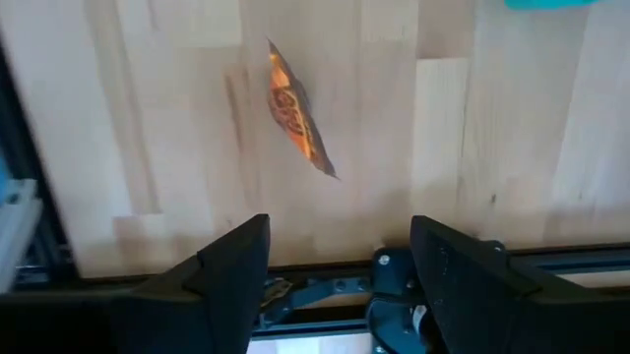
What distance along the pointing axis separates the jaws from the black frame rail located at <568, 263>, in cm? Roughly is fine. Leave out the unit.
17
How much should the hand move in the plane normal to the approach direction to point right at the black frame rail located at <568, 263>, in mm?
right by 245 and down by 139
